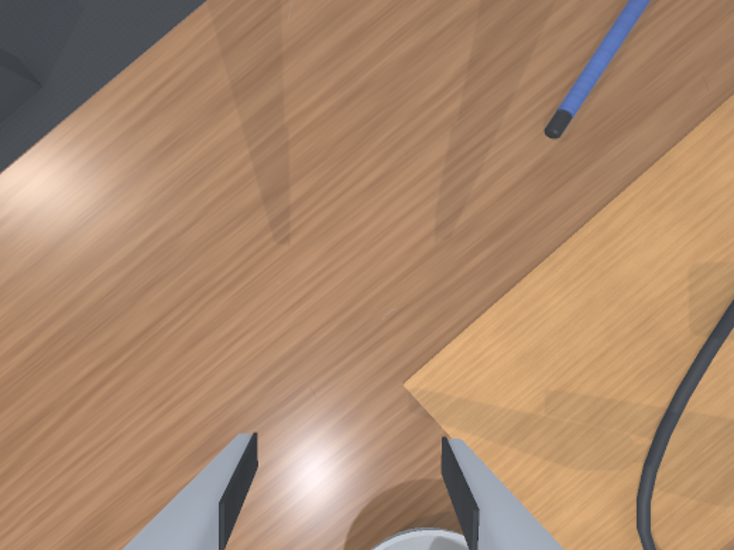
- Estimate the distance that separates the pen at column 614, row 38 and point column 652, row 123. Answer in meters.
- 0.051 m.
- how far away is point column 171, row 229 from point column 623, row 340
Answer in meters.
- 0.258 m.
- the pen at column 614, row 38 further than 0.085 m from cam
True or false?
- True.
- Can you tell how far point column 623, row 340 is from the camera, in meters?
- 0.227 m.
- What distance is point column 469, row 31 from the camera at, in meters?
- 0.203 m.
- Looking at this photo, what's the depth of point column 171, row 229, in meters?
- 0.201 m.
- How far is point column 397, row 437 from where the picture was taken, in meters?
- 0.224 m.
